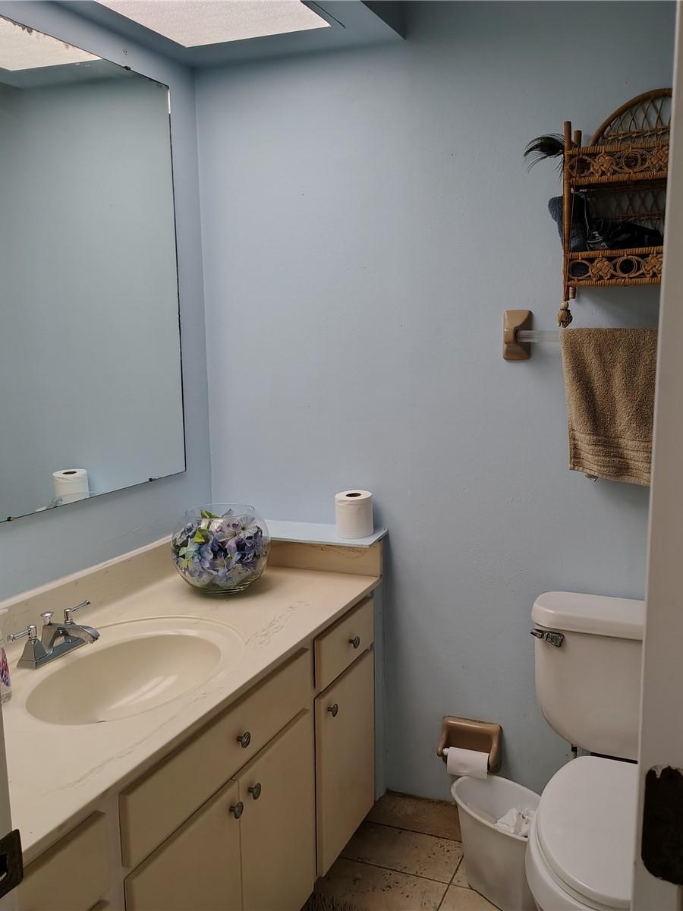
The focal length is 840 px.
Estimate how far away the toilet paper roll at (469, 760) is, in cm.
232.0
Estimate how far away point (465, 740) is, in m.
2.320
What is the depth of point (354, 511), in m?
2.272
